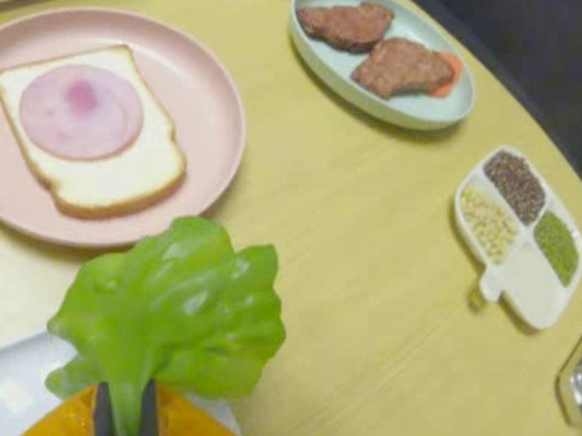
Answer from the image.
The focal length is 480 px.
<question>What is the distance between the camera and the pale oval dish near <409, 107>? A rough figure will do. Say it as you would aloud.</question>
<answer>Four hundred thirty millimetres</answer>
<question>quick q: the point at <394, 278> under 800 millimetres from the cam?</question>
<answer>Yes</answer>
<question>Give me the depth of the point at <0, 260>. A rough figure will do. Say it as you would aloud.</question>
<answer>Two hundred thirty-three millimetres</answer>
